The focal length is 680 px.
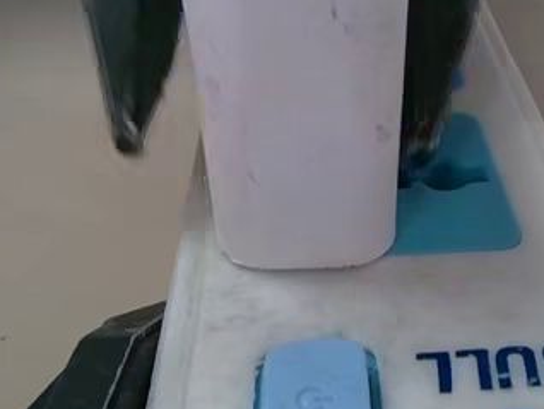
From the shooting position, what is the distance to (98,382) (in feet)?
0.234

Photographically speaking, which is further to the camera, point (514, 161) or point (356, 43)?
point (514, 161)

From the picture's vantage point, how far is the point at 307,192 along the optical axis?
79 mm

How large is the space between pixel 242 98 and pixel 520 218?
0.135 feet

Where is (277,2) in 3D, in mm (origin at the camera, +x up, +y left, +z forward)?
(20, -1, 68)

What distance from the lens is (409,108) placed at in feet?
0.273

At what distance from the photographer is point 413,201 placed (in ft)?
0.301

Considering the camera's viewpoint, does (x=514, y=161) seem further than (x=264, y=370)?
Yes

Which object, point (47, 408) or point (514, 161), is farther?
point (514, 161)

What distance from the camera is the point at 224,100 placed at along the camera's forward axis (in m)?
0.075

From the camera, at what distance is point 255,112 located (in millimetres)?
75

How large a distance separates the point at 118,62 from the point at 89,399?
4.1 centimetres

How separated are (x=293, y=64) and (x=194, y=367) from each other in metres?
0.034

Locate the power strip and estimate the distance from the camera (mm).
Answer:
[531,300], 78 mm

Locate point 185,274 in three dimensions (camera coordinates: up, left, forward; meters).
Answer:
(-0.009, 0.011, 0.084)

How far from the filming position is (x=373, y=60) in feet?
0.232

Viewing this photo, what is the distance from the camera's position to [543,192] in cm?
9.2
